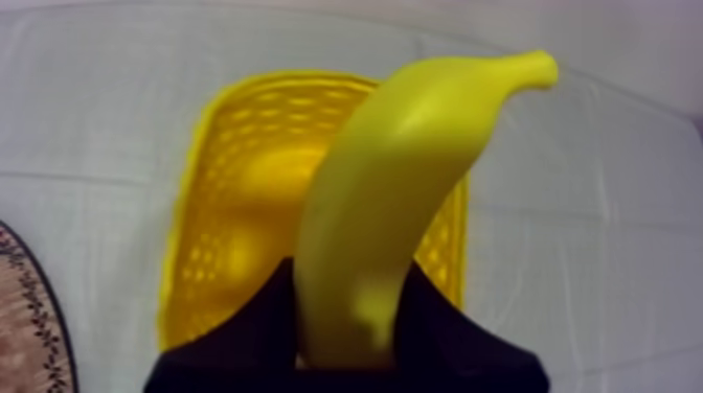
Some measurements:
Q: I'd like the distance from the camera to the open yellow basket @ 225,209.
A: around 306 mm
Q: i need the depth for point 310,76
A: around 259 mm
Q: If I'm looking through this camera, how far away is point 630,367?
A: around 381 mm
Q: Please tell me whether point 131,371 or point 514,31 is farther from the camera.
A: point 514,31
Q: So how far away from us is point 357,85 in this picture?
A: around 271 mm
